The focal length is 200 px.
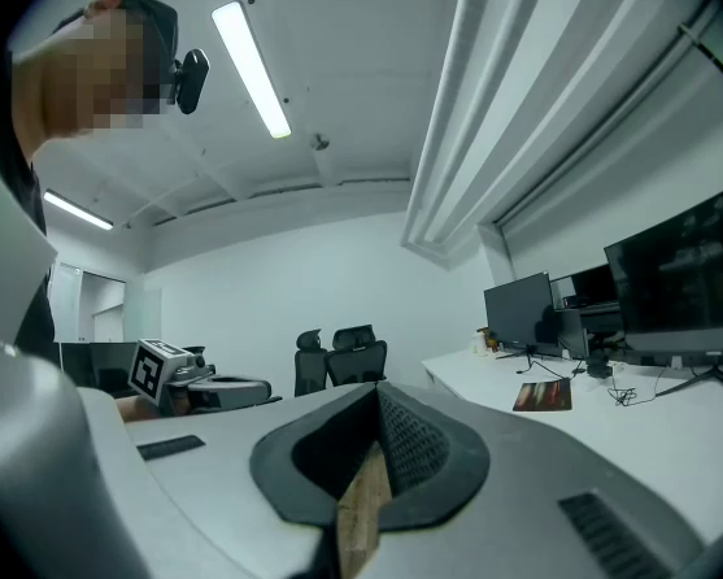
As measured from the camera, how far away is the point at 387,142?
2187mm

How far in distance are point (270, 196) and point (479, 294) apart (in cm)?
309.2

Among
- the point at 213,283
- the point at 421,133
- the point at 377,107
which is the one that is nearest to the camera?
the point at 377,107

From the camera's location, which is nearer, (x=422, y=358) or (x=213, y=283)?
(x=422, y=358)

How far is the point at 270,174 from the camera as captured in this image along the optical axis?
264.0 cm

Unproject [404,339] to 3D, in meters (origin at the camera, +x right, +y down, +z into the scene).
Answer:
(0.486, 0.575, 2.163)

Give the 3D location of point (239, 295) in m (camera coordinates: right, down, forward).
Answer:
(-1.624, 0.080, 2.402)

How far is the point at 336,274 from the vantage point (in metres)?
2.363

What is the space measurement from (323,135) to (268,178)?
150.8cm

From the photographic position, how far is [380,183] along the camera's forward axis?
2.639 m

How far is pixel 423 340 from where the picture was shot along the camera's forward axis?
7.034 ft

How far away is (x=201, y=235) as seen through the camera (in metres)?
2.670

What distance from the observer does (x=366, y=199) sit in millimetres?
2578

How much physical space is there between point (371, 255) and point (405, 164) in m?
1.571

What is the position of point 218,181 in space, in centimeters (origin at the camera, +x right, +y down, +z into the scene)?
(-202.8, -150.1, 222.8)

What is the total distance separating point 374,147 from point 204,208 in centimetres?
307.8

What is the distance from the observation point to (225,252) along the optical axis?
2557 millimetres

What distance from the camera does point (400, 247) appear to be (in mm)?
2381

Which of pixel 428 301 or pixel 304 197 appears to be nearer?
pixel 428 301

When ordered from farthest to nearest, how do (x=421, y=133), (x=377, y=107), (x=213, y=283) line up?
(x=213, y=283) > (x=421, y=133) > (x=377, y=107)

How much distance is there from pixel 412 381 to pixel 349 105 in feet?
10.331

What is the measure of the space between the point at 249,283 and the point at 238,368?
3.609 feet
